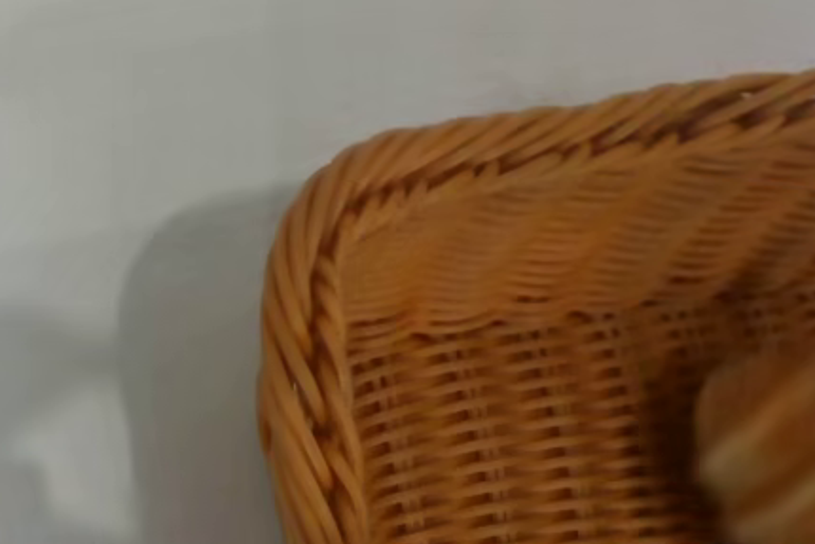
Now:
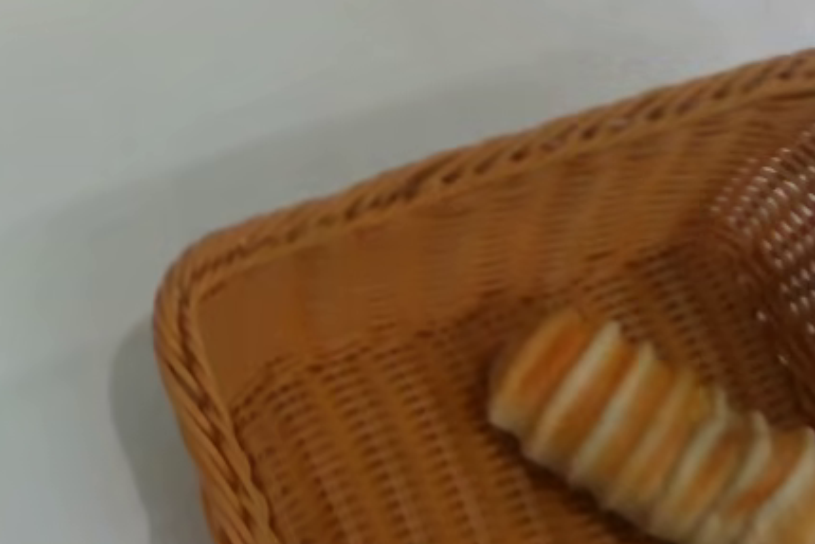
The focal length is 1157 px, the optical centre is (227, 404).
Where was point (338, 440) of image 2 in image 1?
[435, 454]
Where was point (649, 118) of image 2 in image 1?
out of view
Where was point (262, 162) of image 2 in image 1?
[401, 6]
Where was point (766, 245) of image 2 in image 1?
out of view
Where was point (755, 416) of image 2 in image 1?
out of view
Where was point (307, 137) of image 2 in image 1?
out of view
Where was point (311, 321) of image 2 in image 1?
[449, 279]
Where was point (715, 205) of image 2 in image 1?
out of view
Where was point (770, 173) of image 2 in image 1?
out of view
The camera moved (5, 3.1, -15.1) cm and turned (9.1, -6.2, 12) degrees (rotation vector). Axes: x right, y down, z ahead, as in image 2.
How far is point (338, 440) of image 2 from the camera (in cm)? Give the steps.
In image 1: (435, 454)
Lens distortion: small
With the camera's turn undone = (435, 454) rotated by (-9.1, 6.2, -12) degrees = (597, 583)
Parallax in x = 597 - 338 = 259 px
Pixels from centre = 597 - 227 = 370 px
Depth = (focal length * move right - pixels from centre * move ahead) / parallax = (1157 * 5 - 370 * (-15.1)) / 259 = (5785 - (-5587)) / 259 = 11372 / 259 = 43.9 cm
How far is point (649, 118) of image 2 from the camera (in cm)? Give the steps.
In image 1: out of view, so can't triangulate
Depth: about 40.6 cm
